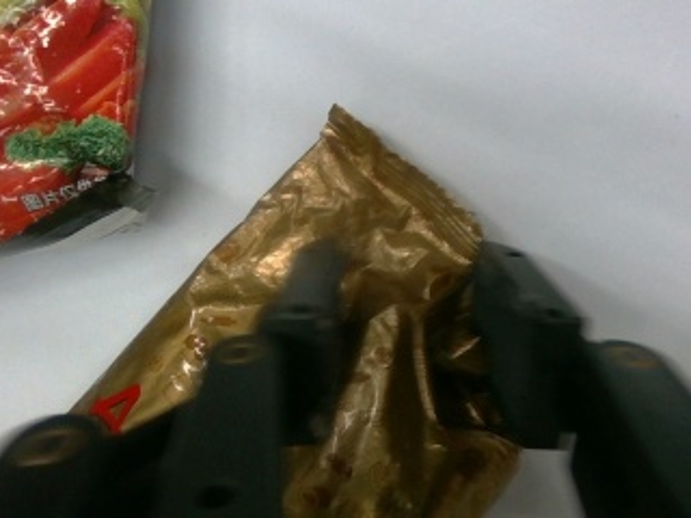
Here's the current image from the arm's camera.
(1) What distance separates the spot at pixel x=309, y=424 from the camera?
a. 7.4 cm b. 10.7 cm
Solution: a.
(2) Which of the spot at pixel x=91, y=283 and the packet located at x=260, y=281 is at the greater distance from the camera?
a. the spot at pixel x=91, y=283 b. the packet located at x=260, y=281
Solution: a.
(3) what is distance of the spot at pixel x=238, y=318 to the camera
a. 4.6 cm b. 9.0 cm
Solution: b.
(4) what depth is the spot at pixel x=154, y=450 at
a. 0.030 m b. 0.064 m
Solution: b.
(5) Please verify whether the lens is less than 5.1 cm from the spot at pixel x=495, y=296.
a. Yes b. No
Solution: b.
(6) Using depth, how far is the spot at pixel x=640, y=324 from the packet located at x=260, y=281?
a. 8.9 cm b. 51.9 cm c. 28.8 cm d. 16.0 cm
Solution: a.
